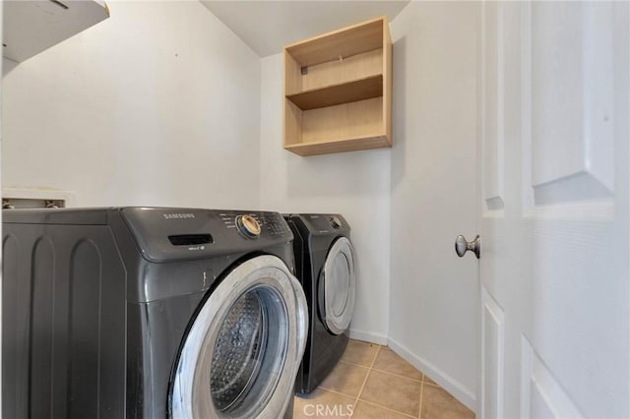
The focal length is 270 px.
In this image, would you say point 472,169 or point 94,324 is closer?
point 94,324

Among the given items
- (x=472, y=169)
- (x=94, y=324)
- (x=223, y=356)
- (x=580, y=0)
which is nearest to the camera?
(x=580, y=0)

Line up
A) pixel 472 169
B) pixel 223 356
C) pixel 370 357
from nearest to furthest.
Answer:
pixel 223 356 → pixel 472 169 → pixel 370 357

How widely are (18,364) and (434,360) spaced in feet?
5.60

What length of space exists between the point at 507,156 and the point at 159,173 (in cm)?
155

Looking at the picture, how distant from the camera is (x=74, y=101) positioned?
1.11 m

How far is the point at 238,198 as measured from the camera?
6.76 ft

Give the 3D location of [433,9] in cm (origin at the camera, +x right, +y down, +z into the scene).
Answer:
(66, -112, 149)

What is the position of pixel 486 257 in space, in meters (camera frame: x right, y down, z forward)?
(0.43, 0.12, 0.67)

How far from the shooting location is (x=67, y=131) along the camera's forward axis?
1.09m

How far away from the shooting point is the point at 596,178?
0.83ft

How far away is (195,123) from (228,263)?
1319 mm

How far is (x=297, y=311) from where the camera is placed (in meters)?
0.94

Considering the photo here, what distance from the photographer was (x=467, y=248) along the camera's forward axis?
0.73 meters

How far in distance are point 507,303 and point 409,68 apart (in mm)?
1596

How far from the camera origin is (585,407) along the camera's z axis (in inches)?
10.7

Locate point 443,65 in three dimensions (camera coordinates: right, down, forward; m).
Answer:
(0.69, -0.77, 1.42)

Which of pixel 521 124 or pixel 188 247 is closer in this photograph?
pixel 521 124

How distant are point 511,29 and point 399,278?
1520mm

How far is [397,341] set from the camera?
5.83ft

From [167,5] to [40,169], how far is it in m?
1.13

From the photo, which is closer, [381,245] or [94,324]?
[94,324]

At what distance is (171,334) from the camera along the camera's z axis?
0.56m
